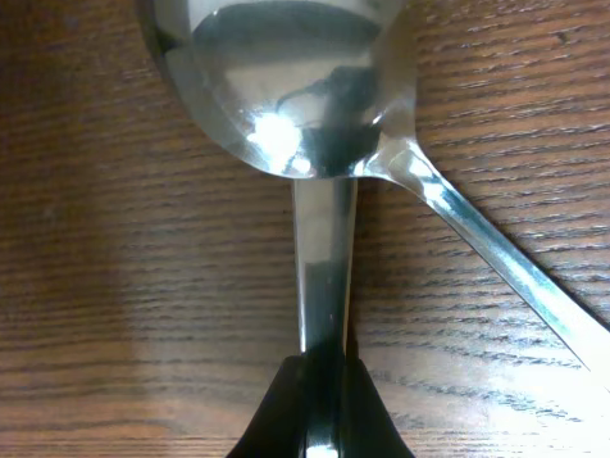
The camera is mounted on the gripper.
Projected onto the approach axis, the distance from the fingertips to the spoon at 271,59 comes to 0.5 in.
